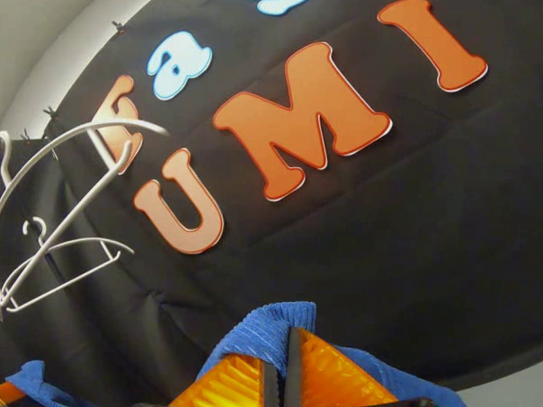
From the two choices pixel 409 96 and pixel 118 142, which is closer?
pixel 409 96

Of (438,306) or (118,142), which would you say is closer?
(438,306)

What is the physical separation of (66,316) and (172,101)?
971 mm

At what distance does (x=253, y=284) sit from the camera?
818 millimetres

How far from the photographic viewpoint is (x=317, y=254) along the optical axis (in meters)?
0.744

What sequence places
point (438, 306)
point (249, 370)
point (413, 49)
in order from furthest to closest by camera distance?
point (438, 306) → point (413, 49) → point (249, 370)

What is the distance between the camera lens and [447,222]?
0.623 meters

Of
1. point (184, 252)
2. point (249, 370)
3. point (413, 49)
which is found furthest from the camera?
point (184, 252)

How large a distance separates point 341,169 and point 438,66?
405mm

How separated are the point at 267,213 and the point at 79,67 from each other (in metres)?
1.350

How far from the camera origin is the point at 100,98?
3.071 feet

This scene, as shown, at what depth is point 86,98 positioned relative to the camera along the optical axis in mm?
967

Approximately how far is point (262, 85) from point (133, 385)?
1.259 meters

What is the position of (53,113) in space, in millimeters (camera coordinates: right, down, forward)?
(-1087, -511, 1055)

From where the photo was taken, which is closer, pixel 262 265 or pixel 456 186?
pixel 456 186

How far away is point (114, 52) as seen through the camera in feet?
3.015

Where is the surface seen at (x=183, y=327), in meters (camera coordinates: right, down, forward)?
(-0.323, 0.513, 0.927)

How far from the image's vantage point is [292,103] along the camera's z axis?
0.692m

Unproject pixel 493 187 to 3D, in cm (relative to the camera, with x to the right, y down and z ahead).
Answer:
(55.4, -4.9, 56.2)

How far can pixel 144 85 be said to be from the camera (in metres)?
0.853

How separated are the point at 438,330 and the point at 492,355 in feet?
1.160

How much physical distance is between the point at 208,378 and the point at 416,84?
74.2cm

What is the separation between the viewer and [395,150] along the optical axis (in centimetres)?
63.2
